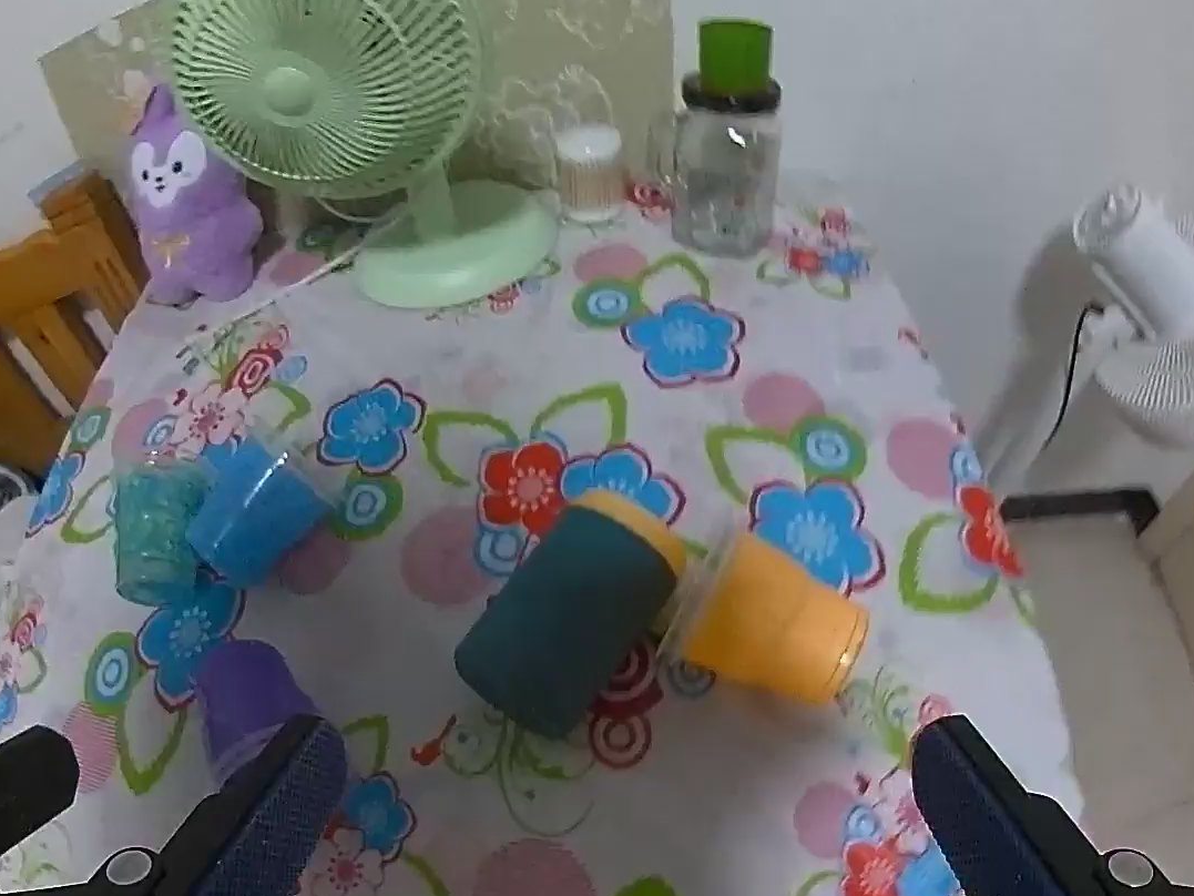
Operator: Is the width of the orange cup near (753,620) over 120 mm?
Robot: No.
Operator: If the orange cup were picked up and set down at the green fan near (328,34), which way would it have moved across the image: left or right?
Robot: Left.
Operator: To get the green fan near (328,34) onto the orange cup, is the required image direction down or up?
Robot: Down.
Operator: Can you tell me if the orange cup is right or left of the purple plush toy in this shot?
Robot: Right.
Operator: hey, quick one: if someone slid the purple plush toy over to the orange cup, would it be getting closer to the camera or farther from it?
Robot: Closer.
